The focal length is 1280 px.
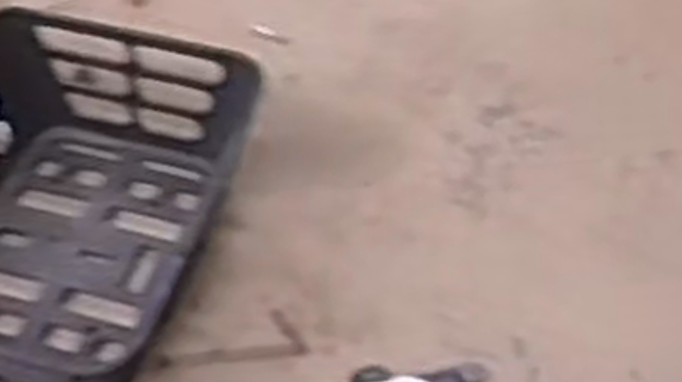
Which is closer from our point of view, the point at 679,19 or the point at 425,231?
the point at 425,231

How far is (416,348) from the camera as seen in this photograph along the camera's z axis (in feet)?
3.311

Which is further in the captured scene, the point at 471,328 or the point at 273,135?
the point at 273,135

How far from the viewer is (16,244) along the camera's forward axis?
109.9 cm

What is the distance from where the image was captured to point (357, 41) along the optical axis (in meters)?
1.274

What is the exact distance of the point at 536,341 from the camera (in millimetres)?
1018

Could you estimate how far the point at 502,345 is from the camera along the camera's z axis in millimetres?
1014

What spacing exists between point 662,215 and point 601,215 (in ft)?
0.181

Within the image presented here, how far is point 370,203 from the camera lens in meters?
1.121

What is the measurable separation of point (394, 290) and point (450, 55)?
0.990 ft

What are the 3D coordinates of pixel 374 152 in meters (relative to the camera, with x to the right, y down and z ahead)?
(0.030, -0.035, 1.166)

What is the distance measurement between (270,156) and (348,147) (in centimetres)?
7.2

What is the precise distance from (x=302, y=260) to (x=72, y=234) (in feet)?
0.660

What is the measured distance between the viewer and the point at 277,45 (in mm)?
1269

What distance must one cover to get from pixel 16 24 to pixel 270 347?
1.274ft

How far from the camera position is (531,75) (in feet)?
4.066

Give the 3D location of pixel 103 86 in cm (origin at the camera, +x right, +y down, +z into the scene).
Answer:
(-21.7, -9.6, 117.4)

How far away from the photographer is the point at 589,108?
3.970 feet

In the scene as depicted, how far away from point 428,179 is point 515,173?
79 millimetres

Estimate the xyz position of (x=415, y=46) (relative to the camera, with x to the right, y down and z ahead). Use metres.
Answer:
(0.073, -0.142, 1.264)

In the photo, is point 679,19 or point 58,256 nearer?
point 58,256
